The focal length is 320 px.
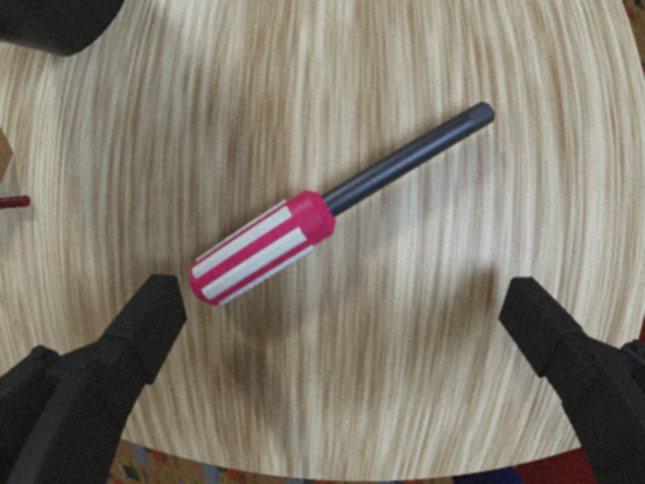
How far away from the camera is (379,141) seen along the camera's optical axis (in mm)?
105

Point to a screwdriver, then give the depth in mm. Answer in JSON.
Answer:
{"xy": [315, 214], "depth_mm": 91}

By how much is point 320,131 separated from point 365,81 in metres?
0.025

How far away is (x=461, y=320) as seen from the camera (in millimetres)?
109

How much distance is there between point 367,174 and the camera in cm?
9.4

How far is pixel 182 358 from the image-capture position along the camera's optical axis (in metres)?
0.116

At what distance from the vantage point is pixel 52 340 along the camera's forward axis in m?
0.122

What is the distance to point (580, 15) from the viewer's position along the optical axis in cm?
9.1

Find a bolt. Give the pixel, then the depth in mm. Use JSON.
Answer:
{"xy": [14, 202], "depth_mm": 109}

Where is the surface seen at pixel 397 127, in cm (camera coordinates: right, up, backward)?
(2.6, 3.9, -10.4)

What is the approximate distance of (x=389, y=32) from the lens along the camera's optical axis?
0.100 meters

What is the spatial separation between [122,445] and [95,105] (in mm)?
1719

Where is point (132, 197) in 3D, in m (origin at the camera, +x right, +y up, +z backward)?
(-0.076, 0.018, -0.111)

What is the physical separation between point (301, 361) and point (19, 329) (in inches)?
6.78

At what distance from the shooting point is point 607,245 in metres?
0.102

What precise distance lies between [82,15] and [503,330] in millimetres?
221
